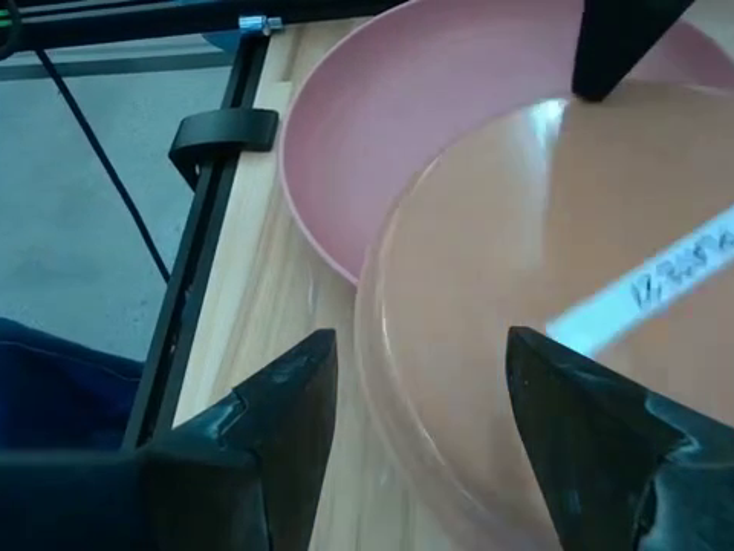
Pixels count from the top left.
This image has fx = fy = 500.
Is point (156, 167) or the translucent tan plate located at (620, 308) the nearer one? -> The translucent tan plate located at (620, 308).
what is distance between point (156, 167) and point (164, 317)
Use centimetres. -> 127.7 cm.
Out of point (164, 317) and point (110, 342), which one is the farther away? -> Point (110, 342).
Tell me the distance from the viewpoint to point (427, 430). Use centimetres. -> 12.5 cm.
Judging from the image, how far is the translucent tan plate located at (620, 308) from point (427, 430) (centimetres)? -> 6.4 cm.
